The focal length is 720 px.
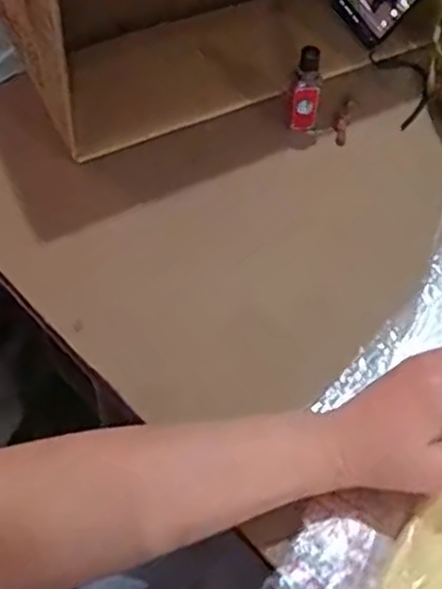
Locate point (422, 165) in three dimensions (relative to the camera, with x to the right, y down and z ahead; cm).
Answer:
(18.9, -11.9, 65.1)

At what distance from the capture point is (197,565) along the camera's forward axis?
601 millimetres

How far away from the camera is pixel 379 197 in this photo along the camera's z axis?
64.5 cm

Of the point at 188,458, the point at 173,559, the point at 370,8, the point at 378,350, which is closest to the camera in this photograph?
the point at 188,458

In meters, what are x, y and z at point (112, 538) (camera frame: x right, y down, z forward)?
(-0.056, 0.126, 0.429)

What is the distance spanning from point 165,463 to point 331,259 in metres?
0.268

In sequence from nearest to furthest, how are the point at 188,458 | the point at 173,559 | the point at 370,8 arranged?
the point at 188,458 → the point at 173,559 → the point at 370,8

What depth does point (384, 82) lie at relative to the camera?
0.704 meters

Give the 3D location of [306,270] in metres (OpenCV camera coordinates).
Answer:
(0.076, -0.022, 0.641)

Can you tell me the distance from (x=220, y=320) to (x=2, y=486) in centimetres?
25.9

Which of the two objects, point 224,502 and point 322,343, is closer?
point 224,502

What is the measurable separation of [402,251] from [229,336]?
171 mm

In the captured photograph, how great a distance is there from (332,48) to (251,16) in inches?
3.51

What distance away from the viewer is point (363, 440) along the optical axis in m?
0.450

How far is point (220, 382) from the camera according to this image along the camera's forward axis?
0.638 metres

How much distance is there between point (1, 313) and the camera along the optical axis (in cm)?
94.1

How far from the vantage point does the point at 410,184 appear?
64.7 cm

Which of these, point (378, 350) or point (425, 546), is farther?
point (378, 350)

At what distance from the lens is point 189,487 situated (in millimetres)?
446

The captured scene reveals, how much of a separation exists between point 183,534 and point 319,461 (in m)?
0.087

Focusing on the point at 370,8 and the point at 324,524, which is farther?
the point at 370,8

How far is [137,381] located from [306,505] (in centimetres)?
18.6

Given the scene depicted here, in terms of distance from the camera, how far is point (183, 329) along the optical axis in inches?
24.60
